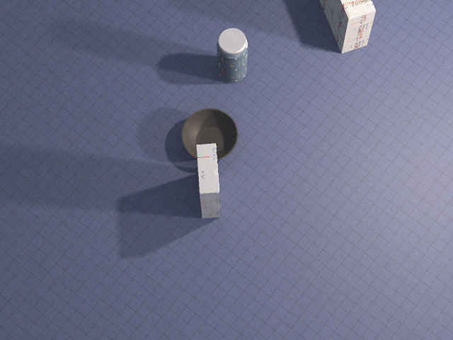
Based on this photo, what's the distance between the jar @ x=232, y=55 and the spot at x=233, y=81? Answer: 0.13m.
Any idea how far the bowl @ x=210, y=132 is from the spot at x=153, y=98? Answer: 0.15m.
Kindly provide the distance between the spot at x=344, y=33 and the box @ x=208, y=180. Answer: 0.46m.
